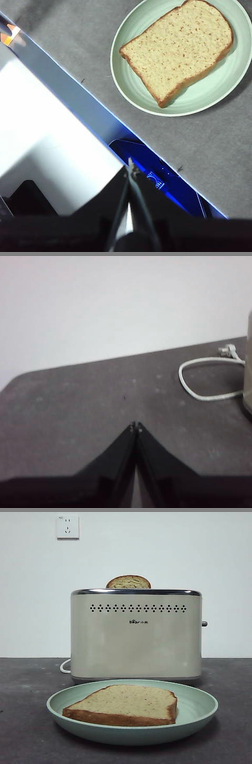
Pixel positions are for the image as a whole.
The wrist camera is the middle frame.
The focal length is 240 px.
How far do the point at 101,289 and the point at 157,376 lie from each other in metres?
0.306

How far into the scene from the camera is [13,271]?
0.655 metres

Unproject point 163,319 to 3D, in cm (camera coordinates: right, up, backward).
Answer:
(11.6, 19.6, -74.5)

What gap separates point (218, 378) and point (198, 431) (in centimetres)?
20.8

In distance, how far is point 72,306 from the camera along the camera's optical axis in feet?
2.319

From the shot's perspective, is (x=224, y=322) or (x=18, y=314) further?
(x=224, y=322)

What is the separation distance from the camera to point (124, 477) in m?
0.092

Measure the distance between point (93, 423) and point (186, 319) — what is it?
0.473 m

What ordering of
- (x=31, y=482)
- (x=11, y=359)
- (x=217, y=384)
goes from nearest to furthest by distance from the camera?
(x=31, y=482) → (x=217, y=384) → (x=11, y=359)

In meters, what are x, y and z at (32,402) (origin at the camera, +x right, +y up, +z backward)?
(-0.229, -0.050, -0.596)

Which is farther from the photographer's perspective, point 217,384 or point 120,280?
point 120,280

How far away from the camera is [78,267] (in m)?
0.663

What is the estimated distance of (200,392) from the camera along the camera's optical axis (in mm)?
508

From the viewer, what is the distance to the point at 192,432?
0.397 m

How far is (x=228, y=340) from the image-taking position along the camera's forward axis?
2.531 ft

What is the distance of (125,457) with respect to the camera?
0.302 feet

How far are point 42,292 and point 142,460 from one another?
0.694m
